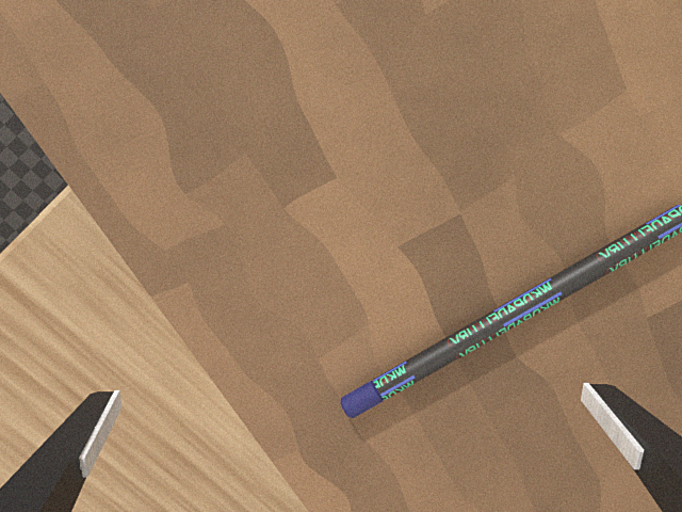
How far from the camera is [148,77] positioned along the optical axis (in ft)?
0.58

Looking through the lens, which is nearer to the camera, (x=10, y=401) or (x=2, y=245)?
(x=10, y=401)

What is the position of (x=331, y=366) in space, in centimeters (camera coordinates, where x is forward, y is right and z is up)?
(21.4, -0.3, -3.9)

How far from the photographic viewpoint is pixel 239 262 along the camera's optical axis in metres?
0.20

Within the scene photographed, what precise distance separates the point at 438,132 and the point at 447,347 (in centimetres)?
7.2

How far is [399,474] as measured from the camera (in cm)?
23.1

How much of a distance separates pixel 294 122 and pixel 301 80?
0.01 metres

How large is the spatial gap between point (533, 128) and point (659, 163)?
0.145ft

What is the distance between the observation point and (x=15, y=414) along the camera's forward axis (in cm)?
21.0

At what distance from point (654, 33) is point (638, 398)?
0.13 m

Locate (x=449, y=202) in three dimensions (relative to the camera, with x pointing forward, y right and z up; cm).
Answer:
(19.9, 3.5, 1.8)

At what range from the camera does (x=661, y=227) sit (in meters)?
0.20

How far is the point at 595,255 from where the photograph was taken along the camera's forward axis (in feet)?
0.67

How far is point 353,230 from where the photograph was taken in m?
0.20

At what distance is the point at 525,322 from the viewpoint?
0.21 meters

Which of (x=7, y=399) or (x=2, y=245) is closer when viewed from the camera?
(x=7, y=399)

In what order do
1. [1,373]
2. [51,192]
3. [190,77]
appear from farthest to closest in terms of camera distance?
1. [51,192]
2. [1,373]
3. [190,77]
